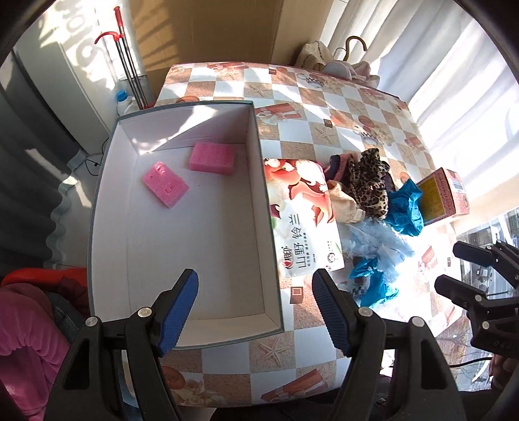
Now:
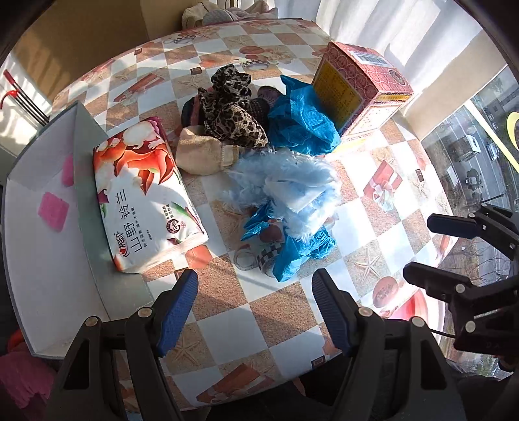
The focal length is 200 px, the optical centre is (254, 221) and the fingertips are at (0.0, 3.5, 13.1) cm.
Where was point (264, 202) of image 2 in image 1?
[373, 257]
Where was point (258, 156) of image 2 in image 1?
[373, 224]
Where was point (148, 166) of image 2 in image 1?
[319, 205]
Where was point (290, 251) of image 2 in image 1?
[380, 293]
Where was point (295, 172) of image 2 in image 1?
[401, 246]
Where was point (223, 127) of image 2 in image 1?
[368, 198]
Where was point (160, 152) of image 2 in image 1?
[327, 197]
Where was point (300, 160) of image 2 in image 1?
[404, 239]
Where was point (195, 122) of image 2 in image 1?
[338, 179]
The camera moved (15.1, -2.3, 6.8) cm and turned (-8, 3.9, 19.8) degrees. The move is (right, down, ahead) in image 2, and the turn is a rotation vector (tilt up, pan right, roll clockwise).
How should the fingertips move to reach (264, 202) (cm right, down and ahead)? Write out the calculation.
Same point in image 1: (373, 257)
Lens distortion: too large to triangulate
Depth ~ 20.0 cm
Right of the camera = (x - centre x) * depth / focal length = (264 - 254) * 20.0 / 200 = 1.0 cm
Down from the camera = (y - centre y) * depth / focal length = (202 - 221) * 20.0 / 200 = -1.9 cm
From the fingertips = (right, down, depth) - fingertips = (1.0, -1.9, 20.0) - (0.0, 3.5, 13.1) = (1.0, -5.4, 6.9) cm
Would the fingertips close on that exact spot? no
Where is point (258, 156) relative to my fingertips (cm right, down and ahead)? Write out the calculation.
Same point in image 1: (373, 224)
Lens distortion: too large to triangulate
Depth ~ 20.7 cm
Right of the camera ~ 0.3 cm
Down from the camera ~ -6.9 cm
From the fingertips = (right, down, depth) - fingertips = (0.3, -6.9, 20.7) - (0.0, 3.5, 13.1) = (0.3, -10.4, 7.6) cm
Would the fingertips close on that exact spot? no
